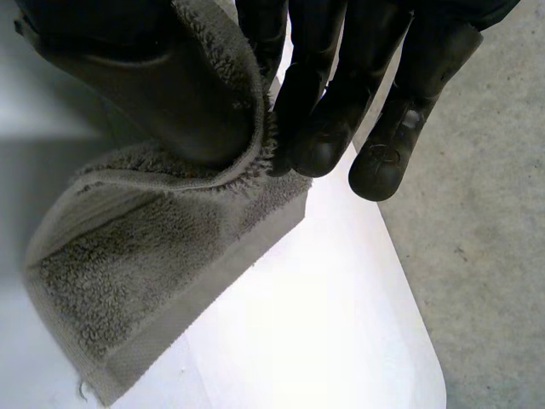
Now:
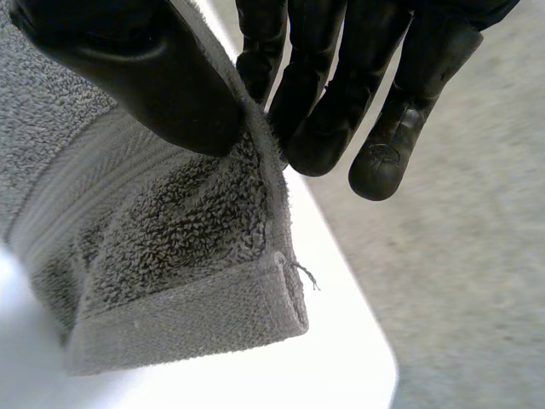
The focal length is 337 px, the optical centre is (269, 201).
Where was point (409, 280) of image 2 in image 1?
[472, 292]
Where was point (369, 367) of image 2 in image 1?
[428, 386]
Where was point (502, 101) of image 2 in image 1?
out of view
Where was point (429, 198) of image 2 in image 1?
[514, 206]
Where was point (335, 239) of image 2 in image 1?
[392, 237]
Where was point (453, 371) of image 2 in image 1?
[509, 394]
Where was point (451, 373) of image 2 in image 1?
[507, 396]
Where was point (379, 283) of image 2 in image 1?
[436, 291]
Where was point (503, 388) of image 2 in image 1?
out of view
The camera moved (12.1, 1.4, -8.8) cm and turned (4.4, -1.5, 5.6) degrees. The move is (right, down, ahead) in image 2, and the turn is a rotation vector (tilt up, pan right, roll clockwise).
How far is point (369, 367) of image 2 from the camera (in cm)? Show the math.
Same point in image 1: (428, 386)
Lens distortion: small
Without the rotation = (428, 386) rotated by (-4.4, 1.5, -5.6) degrees = (466, 406)
Parallax in x = 466 - 369 = 97 px
Pixels from centre = 466 - 269 = 197 px
Depth = (focal length * move right - pixels from centre * move ahead) / parallax = (337 * 12.1 - 197 * (-8.8)) / 97 = (4077.7 - (-1733.6)) / 97 = 5811.3 / 97 = 59.9 cm
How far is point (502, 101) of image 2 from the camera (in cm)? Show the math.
Same point in image 1: out of view, so can't triangulate
Estimated depth ~ 55.4 cm
